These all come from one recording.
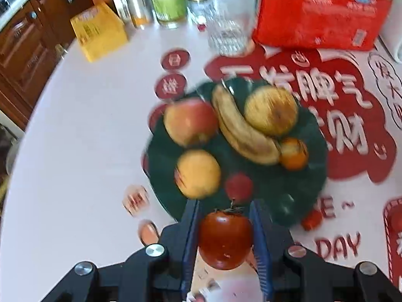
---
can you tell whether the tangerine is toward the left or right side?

right

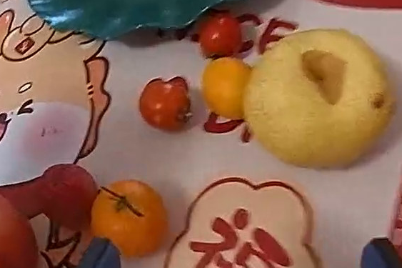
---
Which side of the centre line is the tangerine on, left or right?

left

